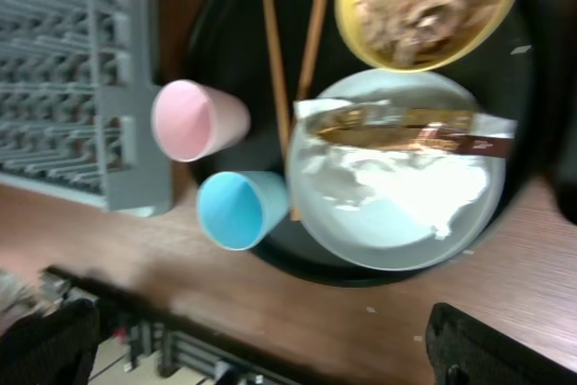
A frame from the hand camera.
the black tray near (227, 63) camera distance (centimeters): 39.9
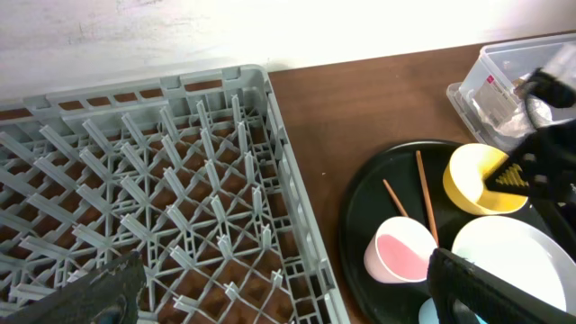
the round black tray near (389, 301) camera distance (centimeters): 39.4
